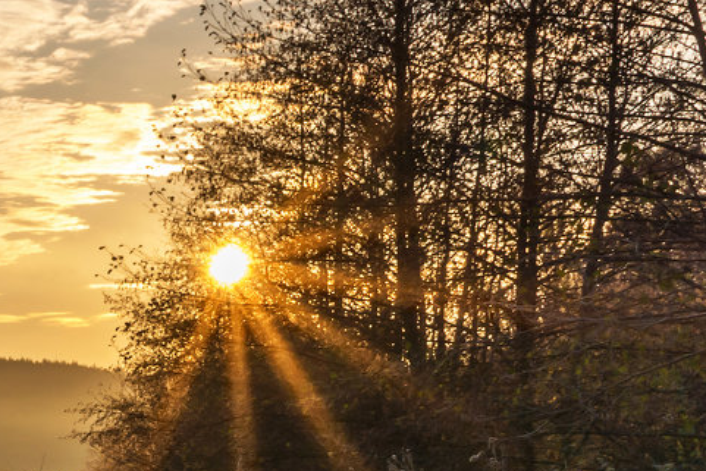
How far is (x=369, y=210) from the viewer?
47.9 feet

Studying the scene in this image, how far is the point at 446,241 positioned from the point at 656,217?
4.97 m

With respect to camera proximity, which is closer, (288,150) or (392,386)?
(392,386)

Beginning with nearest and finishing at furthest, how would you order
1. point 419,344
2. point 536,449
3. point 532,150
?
1. point 532,150
2. point 536,449
3. point 419,344

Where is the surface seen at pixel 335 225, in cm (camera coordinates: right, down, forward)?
(-28, -14, 1469)

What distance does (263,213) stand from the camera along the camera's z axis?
1571 centimetres

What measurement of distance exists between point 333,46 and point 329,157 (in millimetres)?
1683

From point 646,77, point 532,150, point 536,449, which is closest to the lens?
point 646,77

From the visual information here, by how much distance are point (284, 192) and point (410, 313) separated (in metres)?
3.16

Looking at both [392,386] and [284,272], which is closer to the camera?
[392,386]

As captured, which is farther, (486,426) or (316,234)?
(316,234)

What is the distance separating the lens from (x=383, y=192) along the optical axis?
14381 mm

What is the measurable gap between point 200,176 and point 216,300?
7.00 feet

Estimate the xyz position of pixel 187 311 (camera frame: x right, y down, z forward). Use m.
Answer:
(-2.66, 1.22, 15.97)

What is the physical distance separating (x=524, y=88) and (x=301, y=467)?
712 cm

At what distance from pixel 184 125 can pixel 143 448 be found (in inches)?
228

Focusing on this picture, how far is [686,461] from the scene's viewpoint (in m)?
6.91

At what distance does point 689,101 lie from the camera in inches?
239

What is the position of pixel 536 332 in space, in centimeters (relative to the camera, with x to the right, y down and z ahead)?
(95, 52, 548)

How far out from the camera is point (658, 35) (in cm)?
628

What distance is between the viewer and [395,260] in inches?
581

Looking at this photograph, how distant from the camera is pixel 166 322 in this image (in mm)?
16153

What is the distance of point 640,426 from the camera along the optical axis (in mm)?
6902
